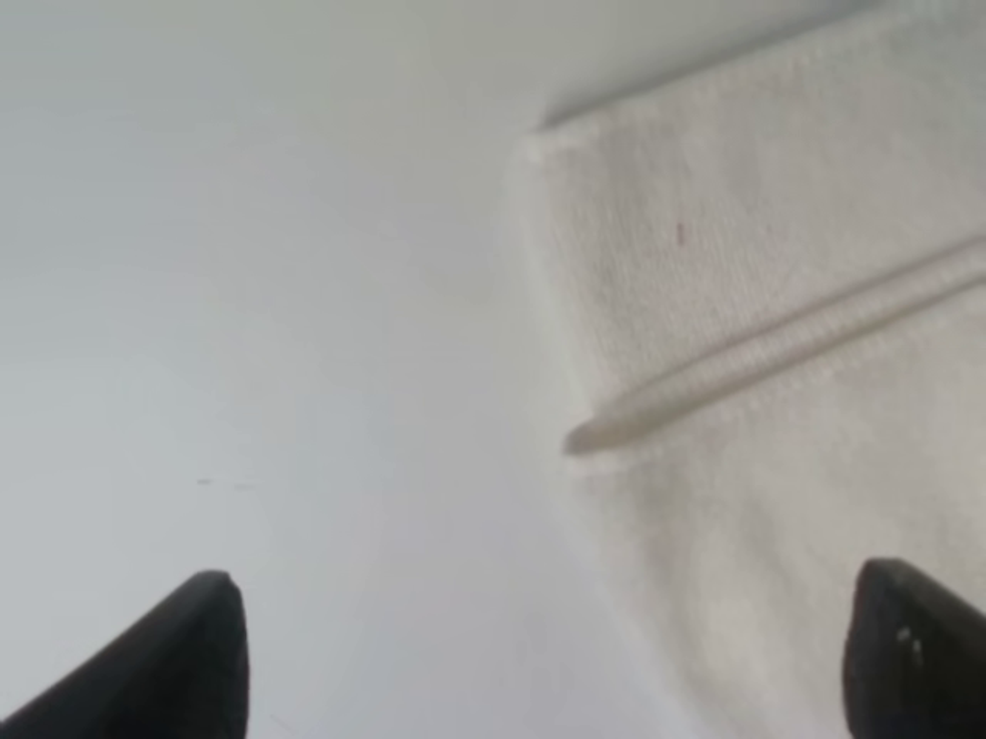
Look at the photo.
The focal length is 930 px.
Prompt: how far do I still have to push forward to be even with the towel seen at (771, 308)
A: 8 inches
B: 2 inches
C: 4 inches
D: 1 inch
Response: C

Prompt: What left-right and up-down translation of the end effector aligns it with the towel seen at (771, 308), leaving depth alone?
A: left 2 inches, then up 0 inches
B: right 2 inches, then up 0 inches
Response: B

